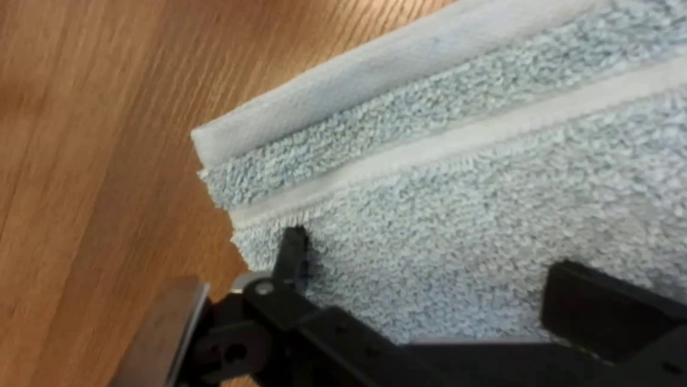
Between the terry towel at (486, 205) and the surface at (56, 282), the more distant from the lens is the surface at (56, 282).
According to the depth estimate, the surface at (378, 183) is 144 mm from the camera.
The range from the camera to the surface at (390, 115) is 141 mm.
